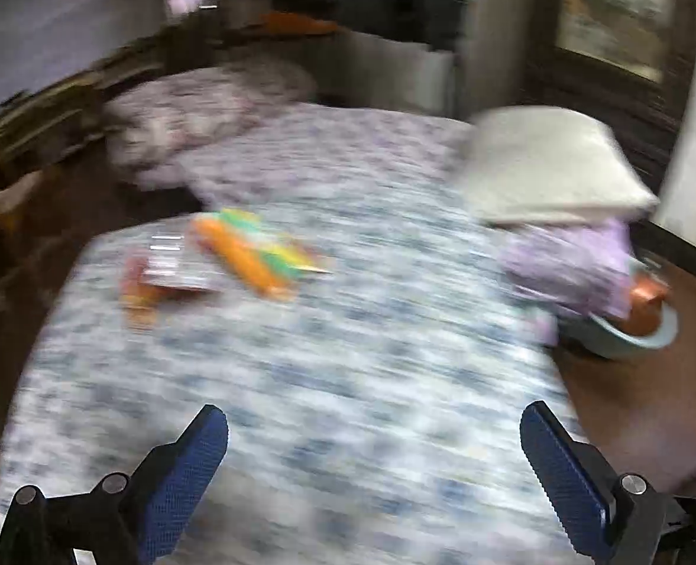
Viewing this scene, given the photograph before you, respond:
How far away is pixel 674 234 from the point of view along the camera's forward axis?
1.02 metres

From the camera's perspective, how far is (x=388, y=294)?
1.020 ft

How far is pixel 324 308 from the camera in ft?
1.00

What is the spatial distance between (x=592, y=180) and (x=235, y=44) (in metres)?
1.94

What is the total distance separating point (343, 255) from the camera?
357 millimetres

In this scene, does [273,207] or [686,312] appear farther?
[686,312]

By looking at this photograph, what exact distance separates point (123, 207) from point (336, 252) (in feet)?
5.57

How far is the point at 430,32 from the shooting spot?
0.91 m

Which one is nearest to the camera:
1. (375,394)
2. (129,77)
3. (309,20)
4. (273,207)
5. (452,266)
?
(375,394)

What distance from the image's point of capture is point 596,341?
29.53 inches

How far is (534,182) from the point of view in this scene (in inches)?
20.10

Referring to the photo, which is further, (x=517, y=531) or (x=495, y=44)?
(x=495, y=44)

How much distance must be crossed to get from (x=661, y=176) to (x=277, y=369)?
124.3cm

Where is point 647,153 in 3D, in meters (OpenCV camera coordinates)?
(0.925, -0.432, 0.804)

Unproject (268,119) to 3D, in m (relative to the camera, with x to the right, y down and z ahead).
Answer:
(-0.328, -0.665, 1.354)

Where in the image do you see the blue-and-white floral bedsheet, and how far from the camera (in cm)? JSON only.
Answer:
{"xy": [315, 400], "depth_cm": 23.9}

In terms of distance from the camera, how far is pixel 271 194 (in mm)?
794

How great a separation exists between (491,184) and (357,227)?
30.1 centimetres
